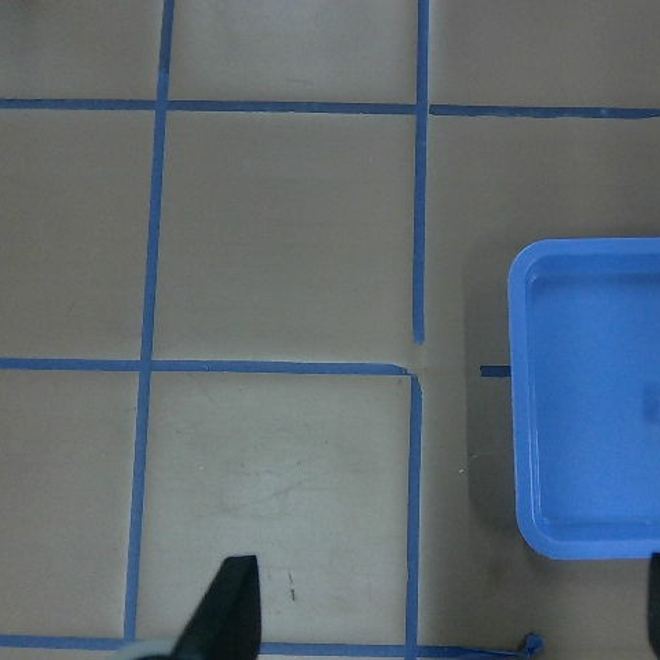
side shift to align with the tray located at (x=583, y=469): Right: 14.0 centimetres
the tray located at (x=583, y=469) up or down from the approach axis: Down
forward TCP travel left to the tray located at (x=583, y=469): 38.3 centimetres
